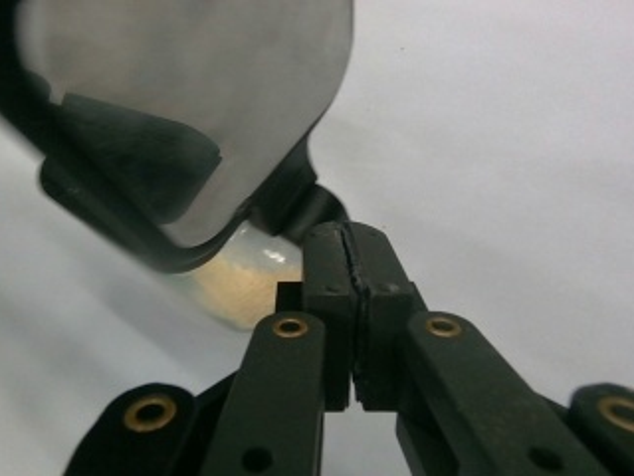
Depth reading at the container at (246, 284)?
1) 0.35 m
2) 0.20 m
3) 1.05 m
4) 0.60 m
2

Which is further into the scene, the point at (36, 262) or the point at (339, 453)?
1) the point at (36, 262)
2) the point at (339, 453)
1

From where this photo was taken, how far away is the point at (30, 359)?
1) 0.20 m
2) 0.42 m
1

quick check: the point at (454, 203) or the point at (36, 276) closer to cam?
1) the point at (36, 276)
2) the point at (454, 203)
2

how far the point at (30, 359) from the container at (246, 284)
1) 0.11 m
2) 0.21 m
1

